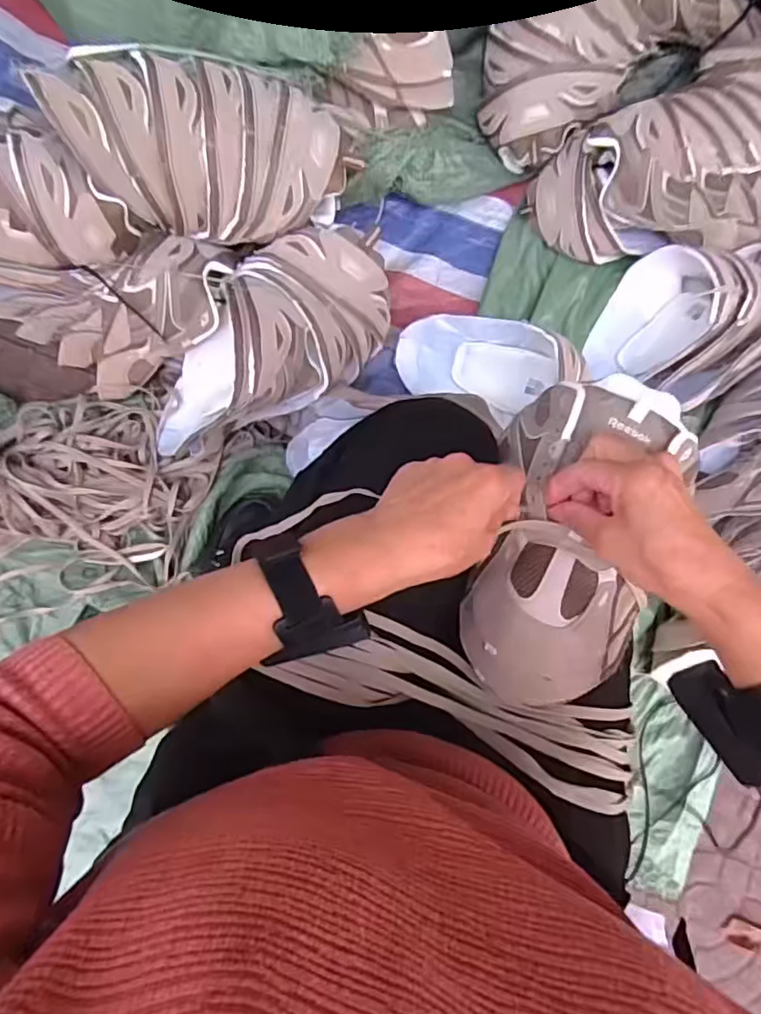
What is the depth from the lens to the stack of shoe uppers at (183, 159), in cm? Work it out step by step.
Edges: (26, 82), (340, 145)
True size parallel to the image plane ~ 33.7 cm
Size in the image = sqrt((340 - 26)**2 + (145 - 82)**2) = 320 px
Focal length ~ 580 px
Distance from the camera = focal length * true size / size in the image = 580 * 33.7 / 320 = 61.1 cm
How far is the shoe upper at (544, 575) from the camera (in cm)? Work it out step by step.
Edges: (631, 378), (507, 702)
True size parallel to the image plane ~ 25.6 cm
Size in the image = sqrt((631 - 507)**2 + (702 - 378)**2) = 347 px
Distance from the camera = focal length * true size / size in the image = 580 * 25.6 / 347 = 42.8 cm
